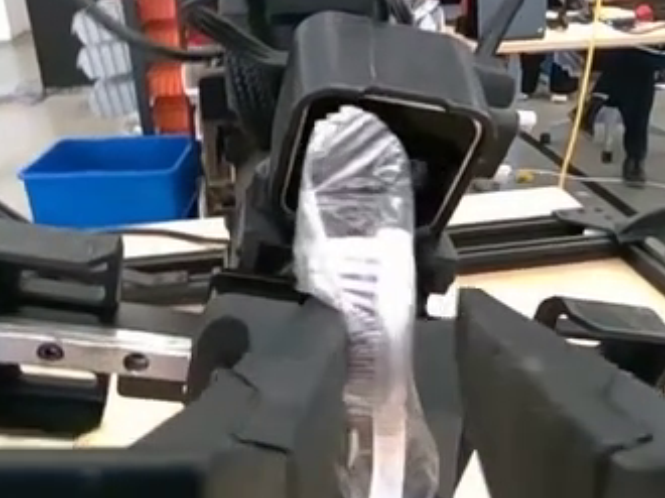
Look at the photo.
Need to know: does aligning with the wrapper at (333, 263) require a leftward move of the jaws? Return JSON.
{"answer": true}

